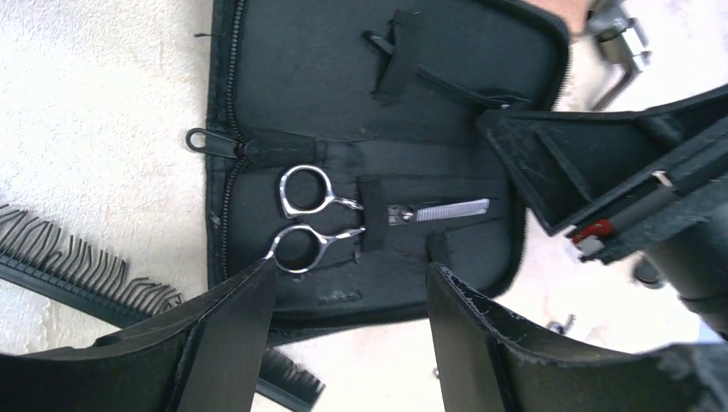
How far to the left or right of where the gripper is pointing is the scissors, in centimetres? Leave out the unit. Use signs: + is right. 3
How far away is the black comb at pixel (51,263) from the hand's fingertips, in centimetres? Leave out the unit. 12
How far are the tips of the gripper jaws from the black case at pixel (299,68), in centimetres? Leave out the unit. 10
